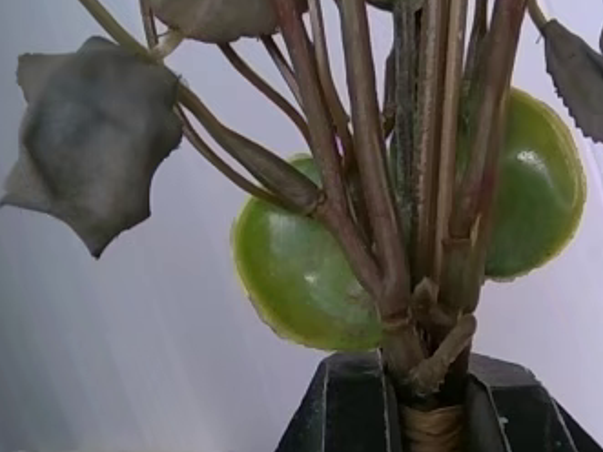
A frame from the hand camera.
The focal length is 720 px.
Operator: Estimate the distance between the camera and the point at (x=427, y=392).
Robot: Roughly 3.2 inches.
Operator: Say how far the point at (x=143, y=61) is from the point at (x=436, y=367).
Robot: I get 2.3 inches.
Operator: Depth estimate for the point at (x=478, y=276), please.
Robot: Looks like 3.2 inches.
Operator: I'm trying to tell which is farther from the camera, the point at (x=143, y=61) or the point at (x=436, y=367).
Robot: I'd go with the point at (x=143, y=61).
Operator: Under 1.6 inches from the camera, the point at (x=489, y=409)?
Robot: no
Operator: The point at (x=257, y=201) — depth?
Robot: Close to 4.5 inches.
